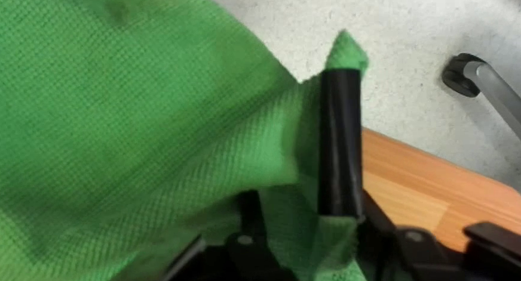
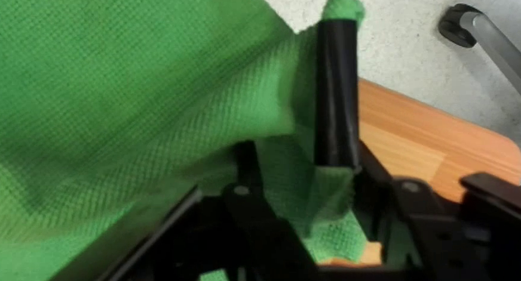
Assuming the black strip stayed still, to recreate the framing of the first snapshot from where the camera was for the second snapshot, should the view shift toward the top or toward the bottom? toward the top
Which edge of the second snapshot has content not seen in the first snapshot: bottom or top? bottom
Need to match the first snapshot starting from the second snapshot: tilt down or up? up
